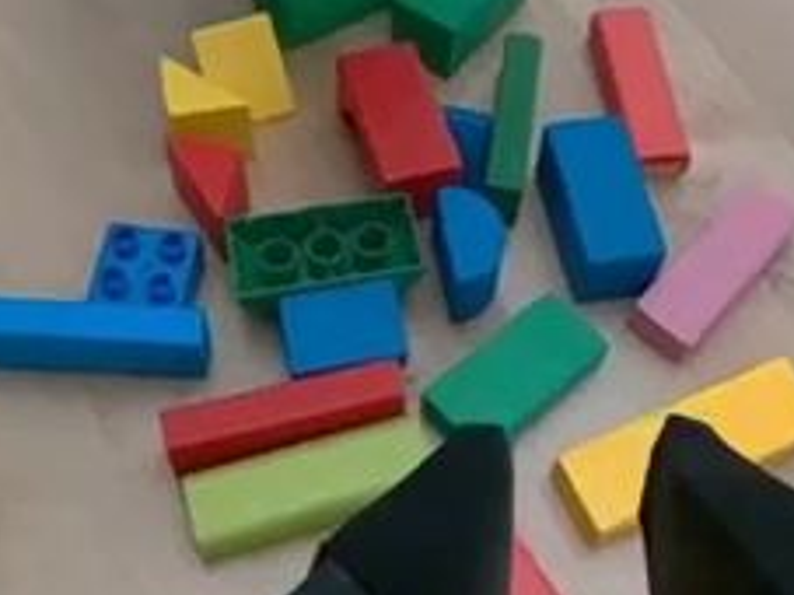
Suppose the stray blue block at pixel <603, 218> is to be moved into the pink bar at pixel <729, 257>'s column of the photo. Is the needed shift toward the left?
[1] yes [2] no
2
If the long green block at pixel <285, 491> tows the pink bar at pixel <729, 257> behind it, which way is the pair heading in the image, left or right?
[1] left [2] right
1
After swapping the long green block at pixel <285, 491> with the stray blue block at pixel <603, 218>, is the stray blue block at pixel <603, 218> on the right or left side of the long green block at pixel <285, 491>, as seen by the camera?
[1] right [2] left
2
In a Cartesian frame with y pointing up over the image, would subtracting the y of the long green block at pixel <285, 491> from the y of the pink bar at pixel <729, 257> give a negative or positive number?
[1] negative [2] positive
2
